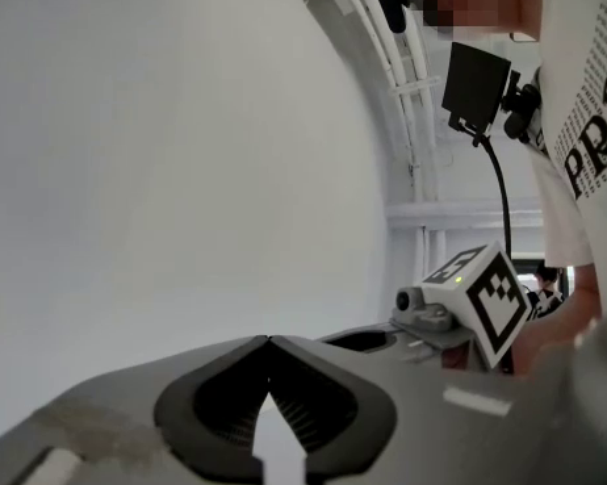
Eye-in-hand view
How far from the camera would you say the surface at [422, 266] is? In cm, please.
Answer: 190.5 centimeters
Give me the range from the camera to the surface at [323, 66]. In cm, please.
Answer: 87.3 centimeters
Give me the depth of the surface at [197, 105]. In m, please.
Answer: 0.325 meters
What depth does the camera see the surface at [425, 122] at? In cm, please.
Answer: 163.1 centimeters
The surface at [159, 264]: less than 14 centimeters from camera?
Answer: nope
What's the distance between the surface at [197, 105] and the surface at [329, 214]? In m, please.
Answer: 0.640 meters
